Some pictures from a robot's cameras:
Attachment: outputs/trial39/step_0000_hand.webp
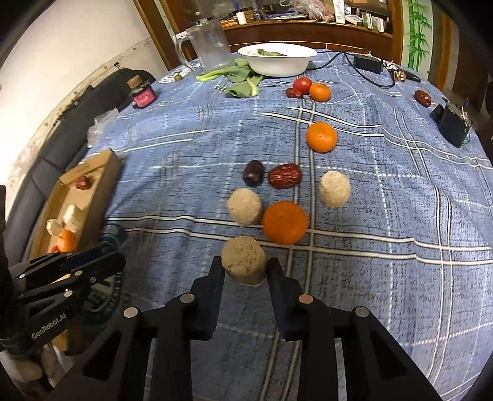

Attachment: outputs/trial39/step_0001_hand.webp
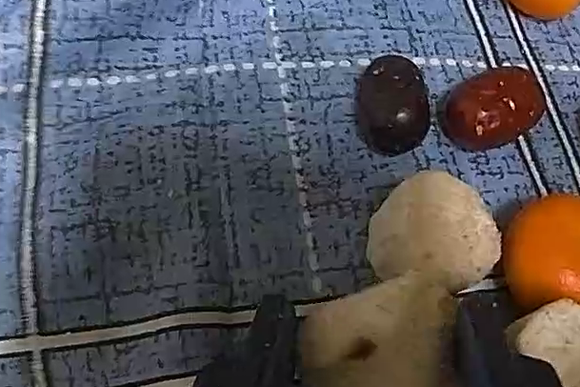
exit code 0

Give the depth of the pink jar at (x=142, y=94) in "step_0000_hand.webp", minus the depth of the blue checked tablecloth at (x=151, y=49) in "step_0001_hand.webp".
19.7 cm
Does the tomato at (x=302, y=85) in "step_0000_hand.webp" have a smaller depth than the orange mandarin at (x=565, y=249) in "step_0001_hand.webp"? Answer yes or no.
No
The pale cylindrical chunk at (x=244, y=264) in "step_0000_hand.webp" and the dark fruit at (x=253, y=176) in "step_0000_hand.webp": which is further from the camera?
The dark fruit
